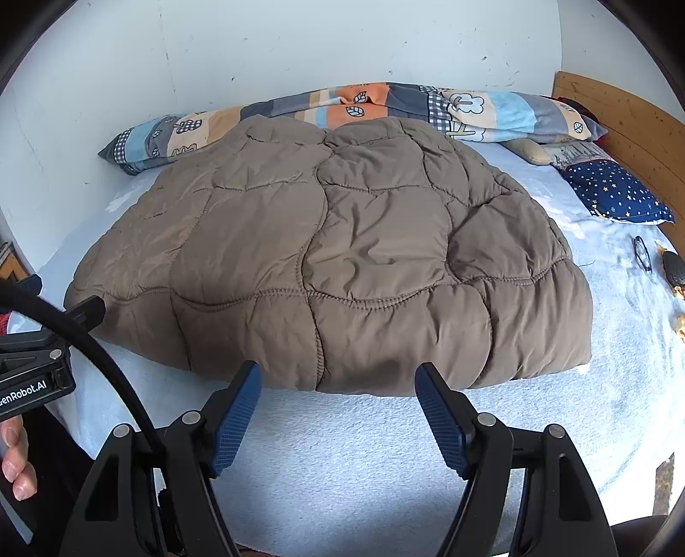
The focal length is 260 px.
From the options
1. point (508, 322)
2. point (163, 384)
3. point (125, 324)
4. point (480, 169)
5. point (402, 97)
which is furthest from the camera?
point (402, 97)

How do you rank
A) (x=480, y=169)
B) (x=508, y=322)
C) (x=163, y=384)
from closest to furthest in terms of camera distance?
(x=508, y=322) → (x=163, y=384) → (x=480, y=169)

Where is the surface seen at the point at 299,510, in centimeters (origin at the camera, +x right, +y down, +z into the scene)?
(-2.6, 14.7, 13.6)

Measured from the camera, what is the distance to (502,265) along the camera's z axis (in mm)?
144

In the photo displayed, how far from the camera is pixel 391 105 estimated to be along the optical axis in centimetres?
59.8

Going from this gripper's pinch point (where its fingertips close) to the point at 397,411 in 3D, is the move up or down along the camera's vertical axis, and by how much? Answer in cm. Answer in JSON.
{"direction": "down", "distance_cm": 4.8}

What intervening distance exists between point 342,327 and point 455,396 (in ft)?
0.244

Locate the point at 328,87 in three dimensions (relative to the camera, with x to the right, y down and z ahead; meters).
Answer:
(-0.038, -0.932, 0.909)

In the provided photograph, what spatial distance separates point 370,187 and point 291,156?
85 millimetres

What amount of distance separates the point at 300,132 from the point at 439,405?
1.017 ft

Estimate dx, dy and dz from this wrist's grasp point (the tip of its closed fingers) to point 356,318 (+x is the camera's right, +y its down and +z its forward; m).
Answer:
(0.009, -0.025, 0.015)

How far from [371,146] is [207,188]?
0.159 m

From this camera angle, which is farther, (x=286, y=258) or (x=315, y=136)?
(x=315, y=136)

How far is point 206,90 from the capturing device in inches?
35.85

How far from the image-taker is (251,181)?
19.4 cm

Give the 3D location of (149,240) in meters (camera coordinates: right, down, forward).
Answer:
(-0.163, -0.049, 0.184)

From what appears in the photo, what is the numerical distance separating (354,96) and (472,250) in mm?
715

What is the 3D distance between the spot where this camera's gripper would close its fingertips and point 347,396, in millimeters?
71

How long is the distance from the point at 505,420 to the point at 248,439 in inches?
7.74

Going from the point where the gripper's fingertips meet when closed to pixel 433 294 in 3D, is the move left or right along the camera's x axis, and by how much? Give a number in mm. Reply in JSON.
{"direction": "right", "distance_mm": 54}

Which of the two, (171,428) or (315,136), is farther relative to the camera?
(315,136)

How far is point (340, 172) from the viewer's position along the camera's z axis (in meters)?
0.203

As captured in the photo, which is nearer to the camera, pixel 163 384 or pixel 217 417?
pixel 217 417

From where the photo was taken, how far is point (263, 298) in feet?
0.491

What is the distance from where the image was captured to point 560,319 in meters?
0.120

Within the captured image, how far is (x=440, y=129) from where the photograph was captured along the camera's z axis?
23.77 inches

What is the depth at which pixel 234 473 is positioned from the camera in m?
0.153
